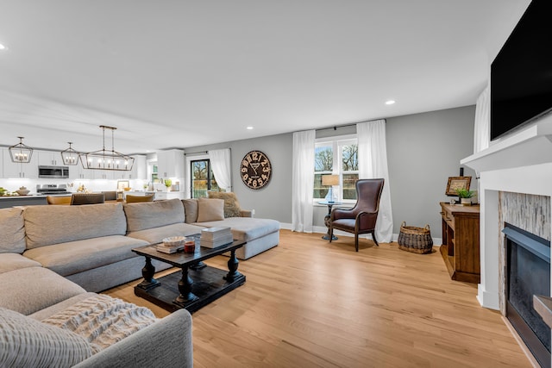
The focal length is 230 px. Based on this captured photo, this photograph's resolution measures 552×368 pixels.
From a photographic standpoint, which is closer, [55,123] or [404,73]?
[404,73]

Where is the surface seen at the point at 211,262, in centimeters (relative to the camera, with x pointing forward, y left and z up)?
(322, 89, -108)

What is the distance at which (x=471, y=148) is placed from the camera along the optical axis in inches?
142

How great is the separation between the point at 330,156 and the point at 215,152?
3289mm

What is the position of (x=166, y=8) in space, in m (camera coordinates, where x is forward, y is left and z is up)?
(1.54, 0.72, 1.16)

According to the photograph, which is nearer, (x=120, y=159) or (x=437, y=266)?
(x=437, y=266)

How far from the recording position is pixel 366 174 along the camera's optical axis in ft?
14.4

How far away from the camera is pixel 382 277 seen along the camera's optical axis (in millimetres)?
2639

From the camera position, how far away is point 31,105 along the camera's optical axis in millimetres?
3334

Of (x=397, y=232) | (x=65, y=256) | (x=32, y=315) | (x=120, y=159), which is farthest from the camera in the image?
(x=120, y=159)

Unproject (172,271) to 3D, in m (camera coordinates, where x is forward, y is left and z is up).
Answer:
(2.86, 1.27, -1.08)

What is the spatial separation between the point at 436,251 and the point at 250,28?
12.9ft

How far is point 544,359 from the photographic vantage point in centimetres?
131

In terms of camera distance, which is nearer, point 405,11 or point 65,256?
point 405,11

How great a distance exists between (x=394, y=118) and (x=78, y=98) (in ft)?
16.1

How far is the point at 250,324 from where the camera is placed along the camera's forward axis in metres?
1.81

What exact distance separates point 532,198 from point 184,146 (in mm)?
7403

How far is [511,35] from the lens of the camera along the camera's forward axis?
154 centimetres

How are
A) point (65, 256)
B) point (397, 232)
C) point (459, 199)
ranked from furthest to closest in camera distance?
point (397, 232)
point (459, 199)
point (65, 256)

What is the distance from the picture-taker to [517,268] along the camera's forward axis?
5.53 ft

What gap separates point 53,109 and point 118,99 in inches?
50.2

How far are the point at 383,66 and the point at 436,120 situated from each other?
217 cm

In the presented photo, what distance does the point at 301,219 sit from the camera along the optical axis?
17.0ft
